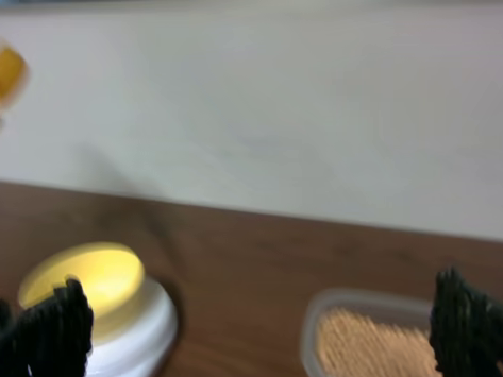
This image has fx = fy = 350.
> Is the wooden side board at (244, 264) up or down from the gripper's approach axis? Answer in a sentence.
For pointing at the wooden side board at (244, 264), the required vertical shift in the tool frame is down.
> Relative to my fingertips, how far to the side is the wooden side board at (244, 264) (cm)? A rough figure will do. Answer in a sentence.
Laterally, the wooden side board lies away from the gripper tips by 2 cm left.
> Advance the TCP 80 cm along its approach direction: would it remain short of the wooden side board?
nope
